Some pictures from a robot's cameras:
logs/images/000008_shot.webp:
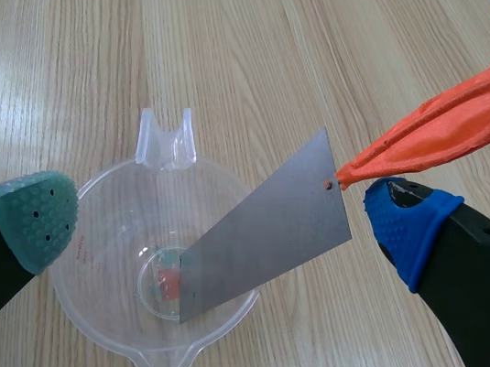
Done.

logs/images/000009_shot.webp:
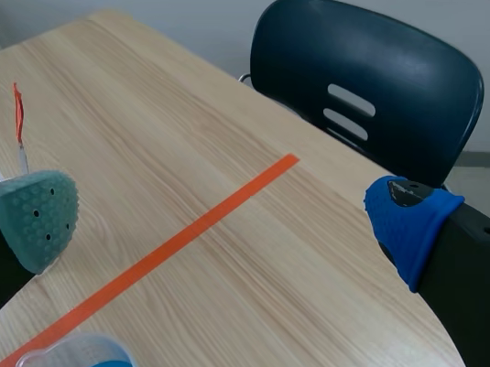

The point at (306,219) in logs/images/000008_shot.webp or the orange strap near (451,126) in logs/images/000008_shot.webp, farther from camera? point at (306,219) in logs/images/000008_shot.webp
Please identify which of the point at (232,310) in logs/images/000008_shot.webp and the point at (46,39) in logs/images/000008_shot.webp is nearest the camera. point at (232,310) in logs/images/000008_shot.webp
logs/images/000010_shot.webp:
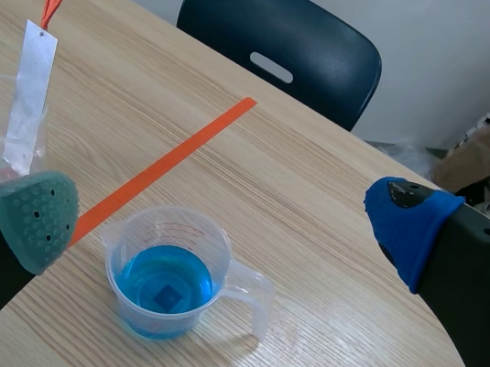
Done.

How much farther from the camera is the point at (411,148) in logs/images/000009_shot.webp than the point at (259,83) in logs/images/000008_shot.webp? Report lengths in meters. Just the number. 0.237
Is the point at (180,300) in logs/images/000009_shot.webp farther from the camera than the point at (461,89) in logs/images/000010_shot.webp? no
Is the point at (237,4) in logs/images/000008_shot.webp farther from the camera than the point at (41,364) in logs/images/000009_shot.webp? yes
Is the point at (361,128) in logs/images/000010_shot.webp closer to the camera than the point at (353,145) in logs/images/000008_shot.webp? no
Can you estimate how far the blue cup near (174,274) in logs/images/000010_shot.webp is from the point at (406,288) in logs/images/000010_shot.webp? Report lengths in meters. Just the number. 0.263
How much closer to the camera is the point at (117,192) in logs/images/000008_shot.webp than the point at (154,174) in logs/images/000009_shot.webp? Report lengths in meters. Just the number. 0.311
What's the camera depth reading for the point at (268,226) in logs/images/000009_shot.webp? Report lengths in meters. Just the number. 0.415
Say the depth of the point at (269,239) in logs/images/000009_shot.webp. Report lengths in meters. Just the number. 0.404
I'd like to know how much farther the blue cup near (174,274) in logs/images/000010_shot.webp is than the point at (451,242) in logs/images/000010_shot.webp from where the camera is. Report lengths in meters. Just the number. 0.253
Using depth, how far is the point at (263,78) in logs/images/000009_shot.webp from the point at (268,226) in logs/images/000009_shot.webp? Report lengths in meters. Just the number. 0.418
